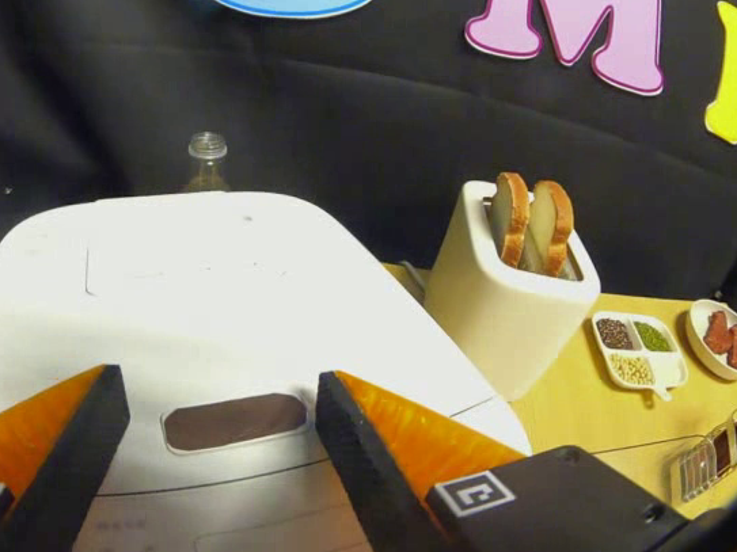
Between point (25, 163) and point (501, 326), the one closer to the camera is point (501, 326).
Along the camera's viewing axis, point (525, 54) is 49.4 centimeters out.
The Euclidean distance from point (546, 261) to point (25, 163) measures 75.2 centimeters.
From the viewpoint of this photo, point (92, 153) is 52.9 centimeters away.
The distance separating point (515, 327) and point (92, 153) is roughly 61.9 centimeters.
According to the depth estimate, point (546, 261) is 38.5 centimeters from the camera.
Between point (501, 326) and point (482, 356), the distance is 4.5 centimeters.
